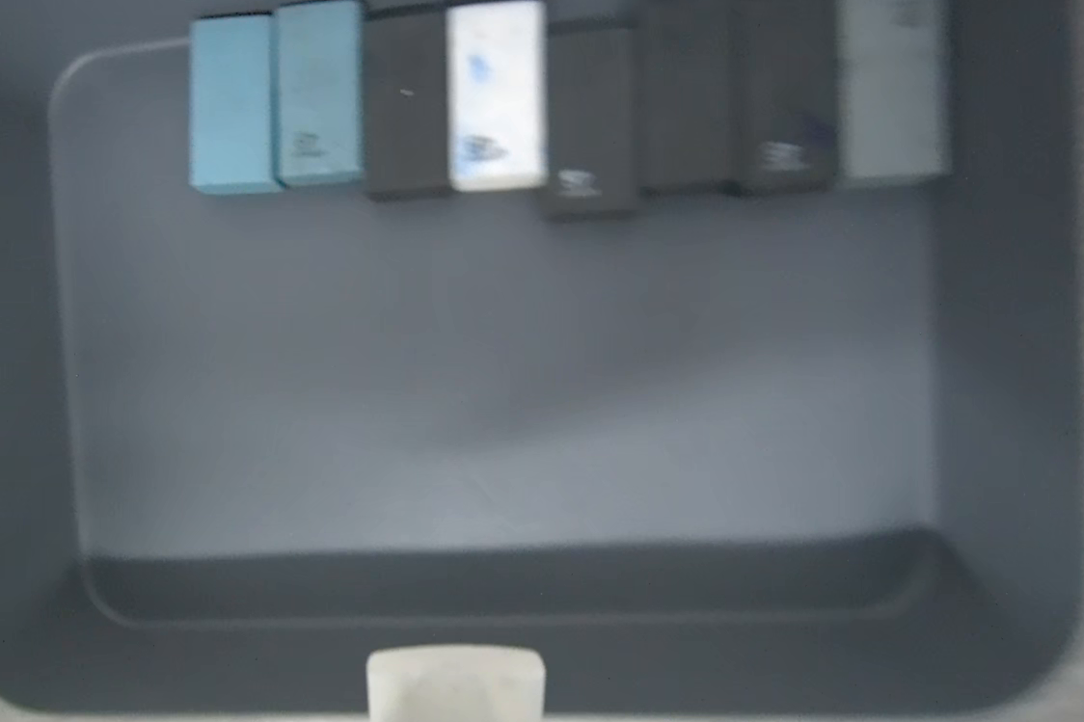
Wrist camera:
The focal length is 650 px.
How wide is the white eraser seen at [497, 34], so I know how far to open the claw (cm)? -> about 2.5 centimetres
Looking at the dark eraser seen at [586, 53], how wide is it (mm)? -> about 23 millimetres
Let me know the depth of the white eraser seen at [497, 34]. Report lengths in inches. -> about 6.8 inches
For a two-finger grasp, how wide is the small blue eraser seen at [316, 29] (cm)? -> about 2.4 centimetres
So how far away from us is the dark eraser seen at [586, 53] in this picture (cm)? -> about 17.1 centimetres
